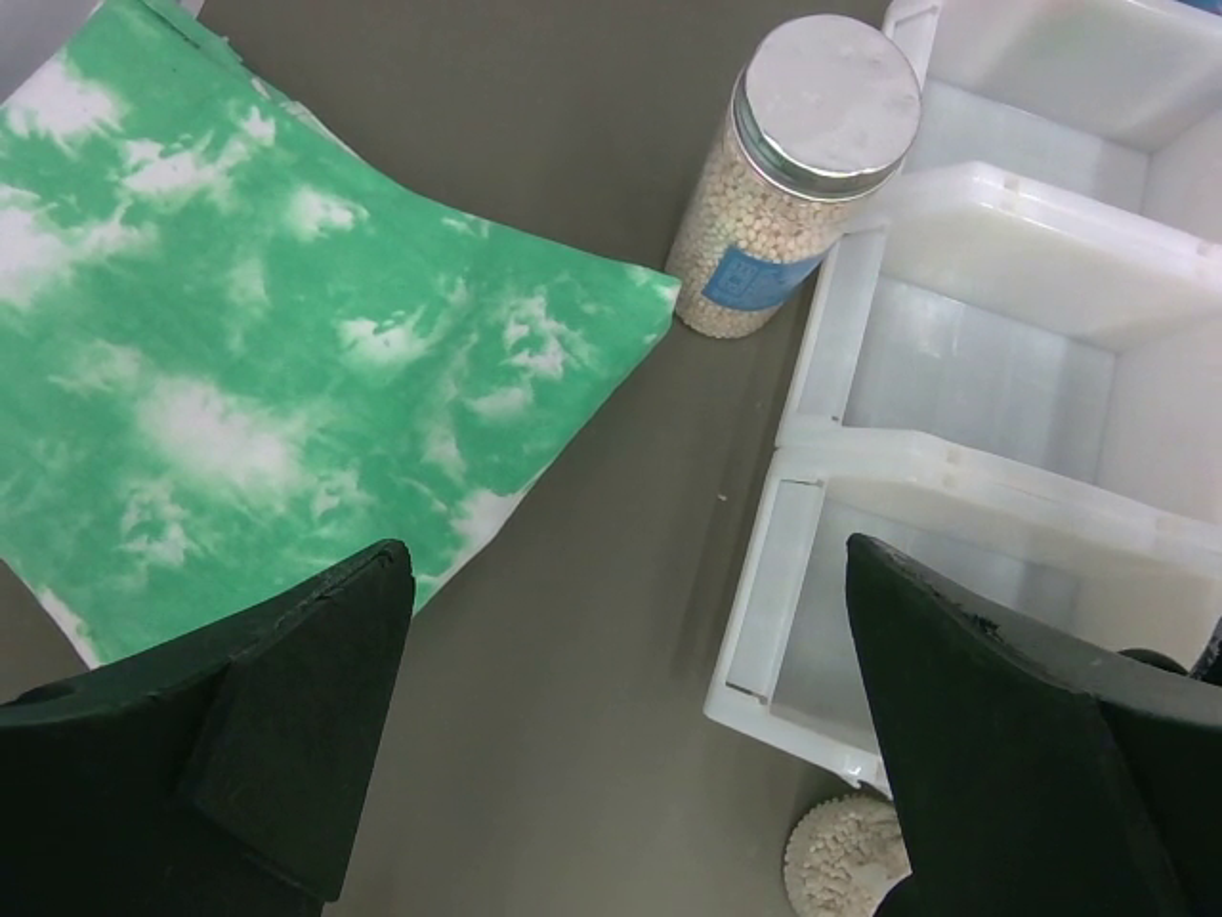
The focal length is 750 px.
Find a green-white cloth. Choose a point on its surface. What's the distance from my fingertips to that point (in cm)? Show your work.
Where the fingertips would meet: pixel (625, 556), depth ≈ 14.9 cm
Green-white cloth: pixel (277, 362), depth ≈ 31.5 cm
Forward = object depth - fingertip depth = 31.5 - 14.9 = 16.6 cm
Right of the fingertips ≈ -14.7 cm
Down from the fingertips ≈ -6.1 cm
Distance = √(forward² + right² + down²) = √(16.6² + (-14.7)² + (-6.1)²) = 23.0 cm
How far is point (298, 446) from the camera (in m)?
0.311
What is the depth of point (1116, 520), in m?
0.288
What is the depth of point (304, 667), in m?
0.102
